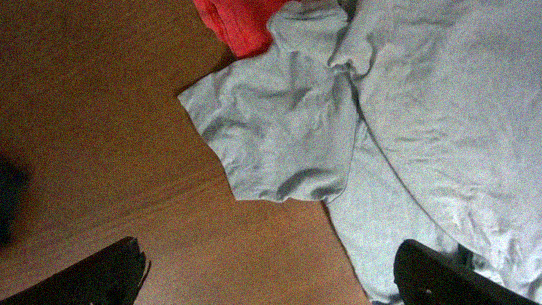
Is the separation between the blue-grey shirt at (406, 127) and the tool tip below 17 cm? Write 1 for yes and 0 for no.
0
